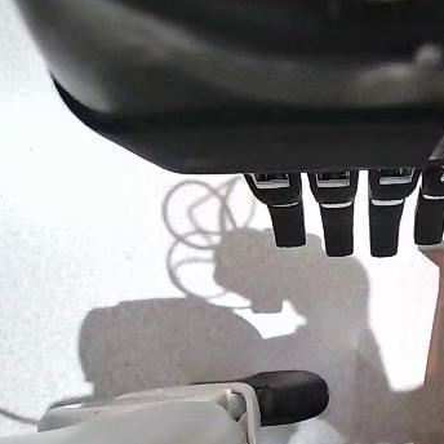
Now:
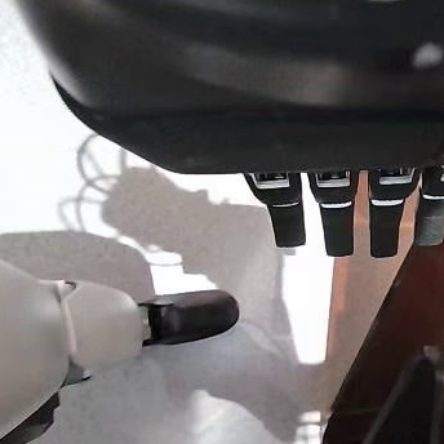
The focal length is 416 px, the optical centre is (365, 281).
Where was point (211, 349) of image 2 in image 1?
[297, 432]
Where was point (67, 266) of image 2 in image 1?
[178, 338]
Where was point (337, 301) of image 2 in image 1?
[430, 391]
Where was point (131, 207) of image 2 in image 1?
[240, 282]
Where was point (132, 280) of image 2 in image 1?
[232, 354]
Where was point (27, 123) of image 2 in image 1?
[161, 202]
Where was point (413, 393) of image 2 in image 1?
out of view
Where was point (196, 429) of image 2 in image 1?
out of view
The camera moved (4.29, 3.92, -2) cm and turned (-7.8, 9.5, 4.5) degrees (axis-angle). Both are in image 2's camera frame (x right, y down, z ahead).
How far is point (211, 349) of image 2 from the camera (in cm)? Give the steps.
Match in image 1: (297, 432)
Lens distortion: small
Without the rotation = (297, 432) rotated by (7.8, -9.5, -4.5) degrees = (238, 383)
Shift in y = 383 − 349 = 34 px
Pixels from centre = 383 − 281 = 102 px
Depth = (focal length × move down − pixels from centre × move ahead) ÷ shift = (416 × 3.92 − 102 × (-2)) ÷ 34 = (1630.72 − (-204)) ÷ 34 = 1834.72 ÷ 34 = 54.0 cm
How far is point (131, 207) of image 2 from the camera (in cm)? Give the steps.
Match in image 1: (240, 282)
Lens distortion: small
Without the rotation = (240, 282) rotated by (7.8, -9.5, -4.5) degrees = (157, 237)
Shift in y = 237 − 207 = 30 px
Pixels from centre = 237 − 281 = -44 px
Depth = (focal length × move down − pixels from centre × move ahead) ÷ shift = (416 × 3.92 − (-44) × (-2)) ÷ 30 = (1630.72 − 88) ÷ 30 = 1542.72 ÷ 30 = 51.4 cm
